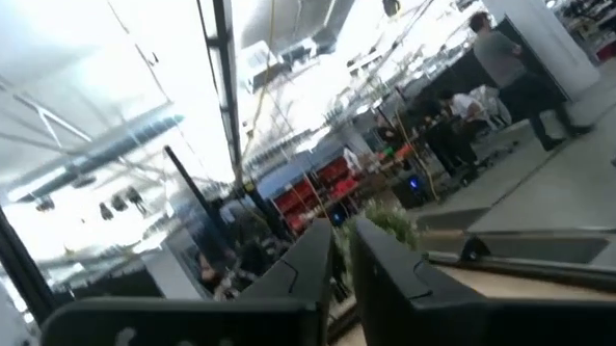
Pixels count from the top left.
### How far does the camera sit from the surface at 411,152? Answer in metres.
4.82 metres

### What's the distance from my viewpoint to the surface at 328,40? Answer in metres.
4.38 metres

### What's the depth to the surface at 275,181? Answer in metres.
4.80 metres

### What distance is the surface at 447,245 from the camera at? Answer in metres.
3.11 metres

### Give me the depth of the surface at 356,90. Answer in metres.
5.02 metres

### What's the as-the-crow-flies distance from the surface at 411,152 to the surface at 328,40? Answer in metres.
1.94 metres

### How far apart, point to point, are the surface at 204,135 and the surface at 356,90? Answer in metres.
2.30 metres

